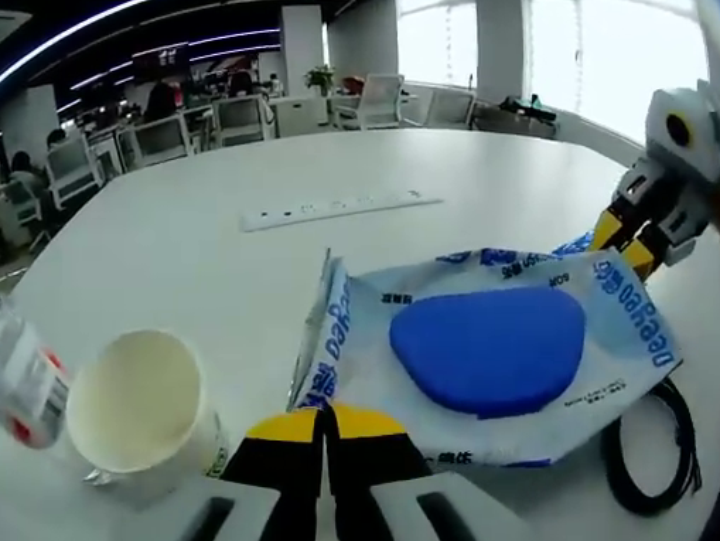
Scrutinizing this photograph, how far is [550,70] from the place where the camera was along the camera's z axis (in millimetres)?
1632

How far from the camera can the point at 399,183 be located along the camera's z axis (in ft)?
1.617

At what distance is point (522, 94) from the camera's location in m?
1.934

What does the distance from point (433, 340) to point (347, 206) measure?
0.959 ft

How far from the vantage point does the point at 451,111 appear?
6.664 feet

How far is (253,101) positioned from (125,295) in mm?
2370

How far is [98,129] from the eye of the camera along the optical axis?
1.793m

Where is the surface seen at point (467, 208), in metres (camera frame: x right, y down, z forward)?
(0.162, -0.091, 0.422)

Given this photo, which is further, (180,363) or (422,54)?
(422,54)

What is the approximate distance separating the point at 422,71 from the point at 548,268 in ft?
12.779

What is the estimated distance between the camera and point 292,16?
11.690 ft

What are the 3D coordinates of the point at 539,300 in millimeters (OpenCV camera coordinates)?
(114, 19, 164)

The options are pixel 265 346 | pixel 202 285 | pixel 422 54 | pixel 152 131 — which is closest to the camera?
pixel 265 346

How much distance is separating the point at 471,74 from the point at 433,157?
267.0 cm

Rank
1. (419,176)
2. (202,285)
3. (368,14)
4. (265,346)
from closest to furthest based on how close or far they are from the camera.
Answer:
(265,346), (202,285), (419,176), (368,14)

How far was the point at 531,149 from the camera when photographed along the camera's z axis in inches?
34.21

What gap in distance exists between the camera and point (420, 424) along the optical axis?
12.7cm

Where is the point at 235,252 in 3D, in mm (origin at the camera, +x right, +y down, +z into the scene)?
(-141, -20, 319)

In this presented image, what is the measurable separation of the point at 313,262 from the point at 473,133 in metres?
0.964

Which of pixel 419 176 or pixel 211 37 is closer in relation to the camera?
pixel 419 176

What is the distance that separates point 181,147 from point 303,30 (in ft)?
12.179

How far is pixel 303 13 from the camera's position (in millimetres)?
3596

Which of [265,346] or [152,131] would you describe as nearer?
[265,346]
